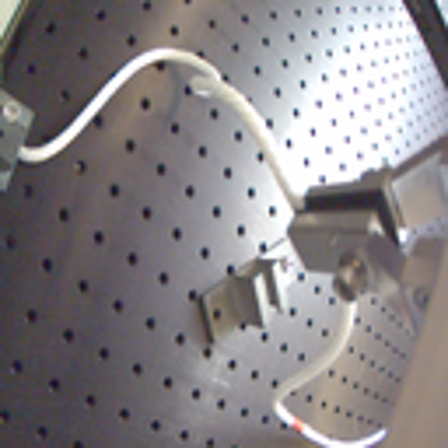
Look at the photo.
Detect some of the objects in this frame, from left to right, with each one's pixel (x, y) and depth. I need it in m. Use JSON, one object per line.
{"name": "gray metal bracket", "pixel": [15, 120], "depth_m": 0.166}
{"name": "gray metal bracket", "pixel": [257, 292], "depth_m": 0.251}

